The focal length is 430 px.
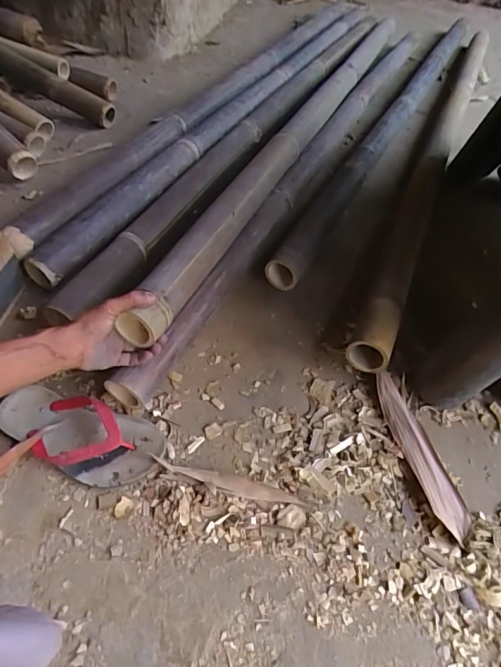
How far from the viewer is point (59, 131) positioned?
3.472 feet

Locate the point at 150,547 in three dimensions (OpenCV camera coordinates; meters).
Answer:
(-0.117, 0.252, 0.499)

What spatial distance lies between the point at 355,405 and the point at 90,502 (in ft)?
1.222

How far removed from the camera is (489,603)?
0.468 metres

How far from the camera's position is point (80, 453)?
516mm

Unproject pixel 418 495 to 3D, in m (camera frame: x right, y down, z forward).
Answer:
(0.209, 0.202, 0.531)

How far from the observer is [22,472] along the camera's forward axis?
1.774 ft

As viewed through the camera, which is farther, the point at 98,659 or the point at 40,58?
the point at 40,58

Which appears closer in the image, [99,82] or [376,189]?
[376,189]

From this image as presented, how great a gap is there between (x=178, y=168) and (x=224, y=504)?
65.9 cm

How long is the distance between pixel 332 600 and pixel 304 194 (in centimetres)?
66.7

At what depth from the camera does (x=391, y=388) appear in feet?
2.004

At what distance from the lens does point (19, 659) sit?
10.30 inches

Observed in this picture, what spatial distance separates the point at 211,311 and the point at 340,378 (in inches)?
8.63

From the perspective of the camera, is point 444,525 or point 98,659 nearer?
point 98,659

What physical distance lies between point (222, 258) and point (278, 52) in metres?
0.719

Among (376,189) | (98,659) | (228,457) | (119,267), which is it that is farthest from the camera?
(376,189)

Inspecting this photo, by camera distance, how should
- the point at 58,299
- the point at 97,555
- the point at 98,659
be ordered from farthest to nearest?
the point at 58,299
the point at 97,555
the point at 98,659

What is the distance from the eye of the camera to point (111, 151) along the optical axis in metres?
0.955

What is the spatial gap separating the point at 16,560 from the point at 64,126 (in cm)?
98.5

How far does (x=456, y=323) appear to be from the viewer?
0.542m

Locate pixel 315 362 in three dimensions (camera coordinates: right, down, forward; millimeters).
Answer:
(100, 44, 655)

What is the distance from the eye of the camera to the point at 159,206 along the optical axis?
31.20 inches
